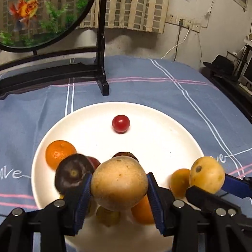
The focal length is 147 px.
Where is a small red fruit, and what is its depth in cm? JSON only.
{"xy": [120, 123], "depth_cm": 24.6}
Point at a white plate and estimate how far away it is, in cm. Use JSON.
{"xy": [157, 139], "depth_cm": 25.7}
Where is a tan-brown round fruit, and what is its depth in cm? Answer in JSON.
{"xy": [120, 183], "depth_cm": 9.6}
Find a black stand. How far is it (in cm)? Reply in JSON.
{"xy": [43, 75], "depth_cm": 32.6}
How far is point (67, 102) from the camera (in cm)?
32.4
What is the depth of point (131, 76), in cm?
41.2
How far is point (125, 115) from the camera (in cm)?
27.3
